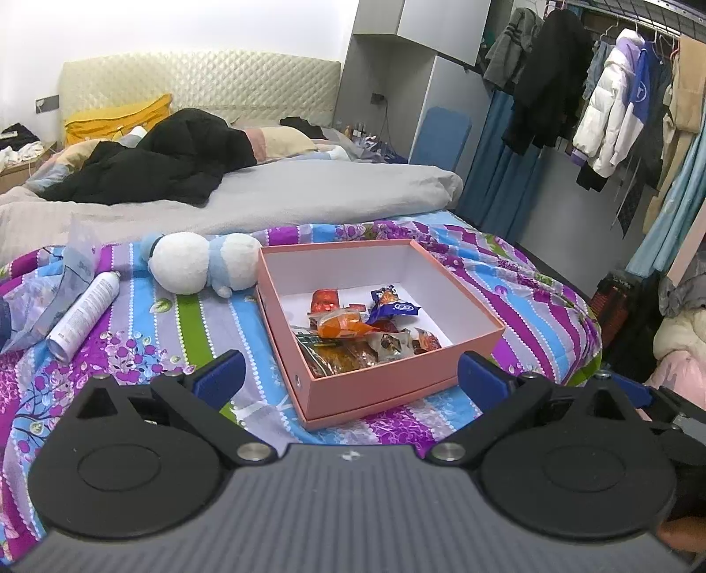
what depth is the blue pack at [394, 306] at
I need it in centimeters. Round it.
~58 centimeters

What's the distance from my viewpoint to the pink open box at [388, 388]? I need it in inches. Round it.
~17 inches

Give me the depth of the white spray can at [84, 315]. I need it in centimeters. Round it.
~42 centimeters

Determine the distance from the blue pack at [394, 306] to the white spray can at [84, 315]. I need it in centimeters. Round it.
~55 centimeters

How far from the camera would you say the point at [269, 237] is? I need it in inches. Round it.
~29 inches

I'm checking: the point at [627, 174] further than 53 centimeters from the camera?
yes

